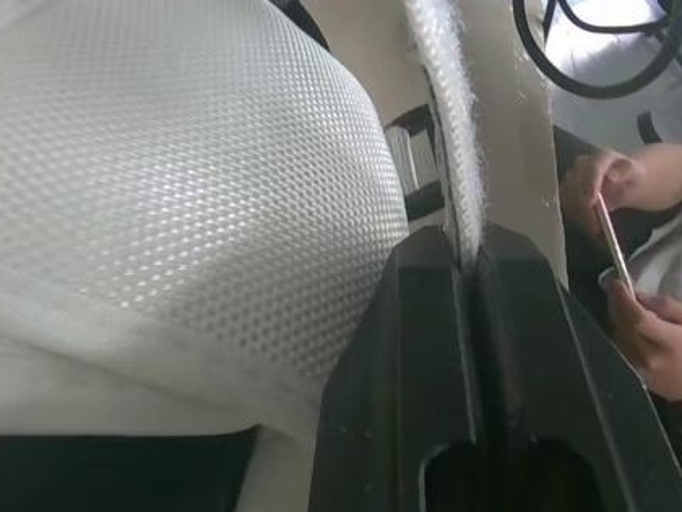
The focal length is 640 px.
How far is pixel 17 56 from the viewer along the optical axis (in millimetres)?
92

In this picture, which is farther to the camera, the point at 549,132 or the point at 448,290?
the point at 549,132

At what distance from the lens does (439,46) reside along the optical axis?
78 millimetres

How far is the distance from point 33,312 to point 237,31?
0.06 m

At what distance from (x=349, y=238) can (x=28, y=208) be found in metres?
0.04

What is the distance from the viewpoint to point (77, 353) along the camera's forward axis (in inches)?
3.01

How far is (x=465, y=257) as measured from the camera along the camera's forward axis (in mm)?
79

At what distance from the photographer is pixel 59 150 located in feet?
0.27

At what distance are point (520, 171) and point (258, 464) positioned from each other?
8.63 inches

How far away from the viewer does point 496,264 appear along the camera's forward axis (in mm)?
73

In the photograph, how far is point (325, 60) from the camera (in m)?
0.13

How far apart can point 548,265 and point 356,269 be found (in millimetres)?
31

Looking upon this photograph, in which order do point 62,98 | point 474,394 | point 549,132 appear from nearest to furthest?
point 474,394 → point 62,98 → point 549,132

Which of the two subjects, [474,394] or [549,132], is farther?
[549,132]

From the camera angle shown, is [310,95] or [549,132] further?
[549,132]

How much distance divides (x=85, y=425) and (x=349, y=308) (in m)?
0.04

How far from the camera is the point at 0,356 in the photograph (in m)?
0.08

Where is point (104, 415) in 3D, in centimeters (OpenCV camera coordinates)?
(-2.9, 1.9, 8.3)

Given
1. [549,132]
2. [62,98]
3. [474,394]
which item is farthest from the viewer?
[549,132]

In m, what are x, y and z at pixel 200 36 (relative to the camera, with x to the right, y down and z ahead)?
(-0.023, -0.037, 0.108)

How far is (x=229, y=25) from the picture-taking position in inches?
4.53

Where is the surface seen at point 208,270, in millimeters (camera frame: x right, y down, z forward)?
(-16, 2, 82)

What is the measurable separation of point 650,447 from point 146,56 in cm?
8.6
